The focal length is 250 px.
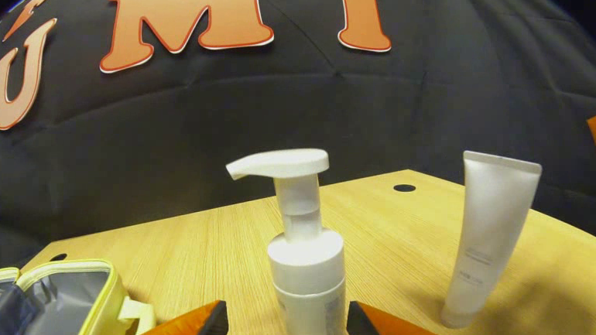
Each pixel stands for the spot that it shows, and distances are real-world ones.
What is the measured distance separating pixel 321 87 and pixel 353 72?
0.103 metres

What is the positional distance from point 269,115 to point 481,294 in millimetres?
516

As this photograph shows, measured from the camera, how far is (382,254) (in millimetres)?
309

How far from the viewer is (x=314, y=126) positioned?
0.580 m

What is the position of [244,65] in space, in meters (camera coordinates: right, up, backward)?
(-0.109, 0.256, -0.489)

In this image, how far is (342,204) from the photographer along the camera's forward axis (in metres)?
0.508

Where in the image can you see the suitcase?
[46,309]

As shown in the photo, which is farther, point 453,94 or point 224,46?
point 453,94

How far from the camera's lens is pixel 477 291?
0.137 metres

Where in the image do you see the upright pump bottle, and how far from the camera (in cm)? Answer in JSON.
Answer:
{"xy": [308, 286], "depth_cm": 11.4}

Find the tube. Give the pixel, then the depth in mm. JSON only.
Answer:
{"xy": [487, 240], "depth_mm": 132}

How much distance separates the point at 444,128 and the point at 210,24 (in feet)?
2.507

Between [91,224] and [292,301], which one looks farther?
[91,224]

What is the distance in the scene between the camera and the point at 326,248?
4.64 inches

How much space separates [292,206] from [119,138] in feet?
1.714

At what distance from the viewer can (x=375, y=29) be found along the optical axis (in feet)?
1.834

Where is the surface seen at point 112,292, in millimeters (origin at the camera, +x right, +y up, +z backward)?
(-183, -130, -162)

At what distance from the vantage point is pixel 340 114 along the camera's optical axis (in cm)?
59.4

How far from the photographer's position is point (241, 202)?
23.41 inches

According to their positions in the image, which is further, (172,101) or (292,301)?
(172,101)
